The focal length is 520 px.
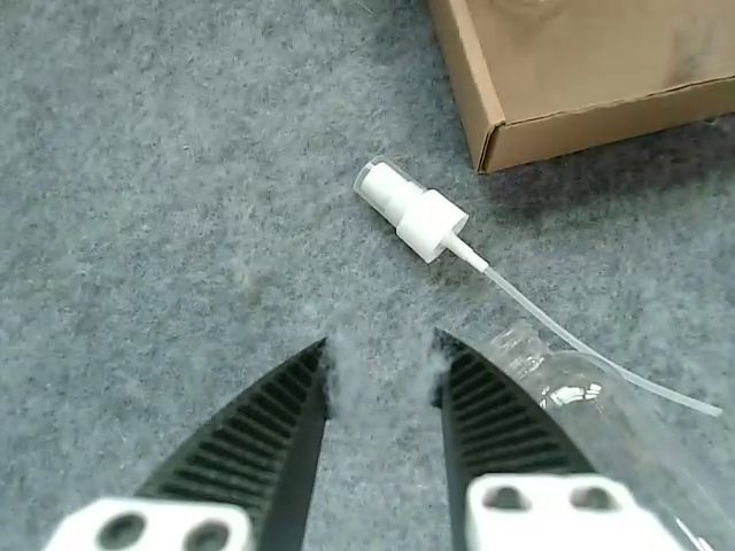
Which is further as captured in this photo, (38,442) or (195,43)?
(195,43)

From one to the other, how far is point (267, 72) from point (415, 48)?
0.063 meters

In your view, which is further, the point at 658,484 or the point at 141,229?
the point at 141,229

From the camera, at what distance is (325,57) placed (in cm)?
21.8

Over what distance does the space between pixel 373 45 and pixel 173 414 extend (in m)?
0.169

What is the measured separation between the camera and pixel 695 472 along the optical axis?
178 mm

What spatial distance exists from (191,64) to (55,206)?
83mm

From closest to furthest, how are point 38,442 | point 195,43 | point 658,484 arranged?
1. point 658,484
2. point 38,442
3. point 195,43

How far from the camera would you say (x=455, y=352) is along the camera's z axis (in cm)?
12.5

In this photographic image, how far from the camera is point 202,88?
0.221 m

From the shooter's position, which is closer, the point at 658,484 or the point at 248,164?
the point at 658,484

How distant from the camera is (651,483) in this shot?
17.9 centimetres

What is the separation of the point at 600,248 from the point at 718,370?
58 millimetres

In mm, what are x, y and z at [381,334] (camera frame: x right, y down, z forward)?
(6, 23, 196)

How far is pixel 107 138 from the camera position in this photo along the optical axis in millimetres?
222

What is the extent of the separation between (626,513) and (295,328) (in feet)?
0.466

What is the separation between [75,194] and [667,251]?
0.236 meters

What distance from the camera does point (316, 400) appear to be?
0.118 m

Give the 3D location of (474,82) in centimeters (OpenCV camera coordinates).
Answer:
(3.5, -6.2, 16.6)

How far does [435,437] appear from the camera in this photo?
0.188 m

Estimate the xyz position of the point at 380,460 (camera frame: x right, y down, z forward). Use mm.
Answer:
(5, 68, 189)

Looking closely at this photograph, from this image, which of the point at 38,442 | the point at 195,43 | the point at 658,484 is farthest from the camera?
the point at 195,43

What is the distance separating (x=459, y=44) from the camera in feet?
0.572
